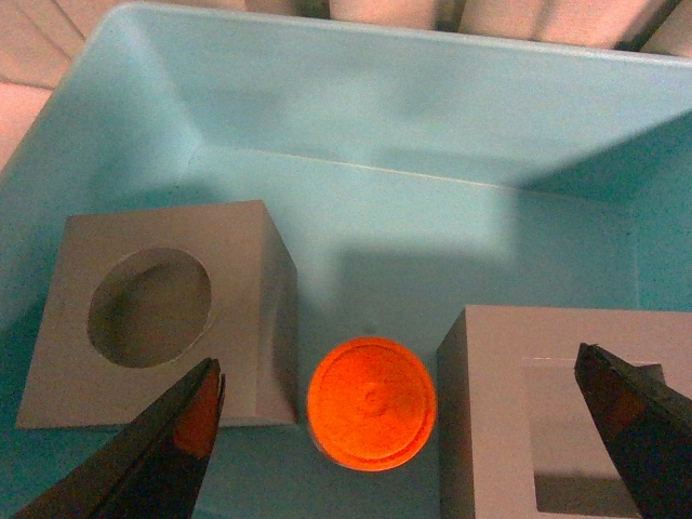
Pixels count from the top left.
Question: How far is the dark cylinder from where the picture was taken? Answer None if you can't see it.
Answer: None

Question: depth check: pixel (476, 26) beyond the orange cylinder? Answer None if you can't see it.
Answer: yes

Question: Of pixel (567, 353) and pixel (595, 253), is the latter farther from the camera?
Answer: yes

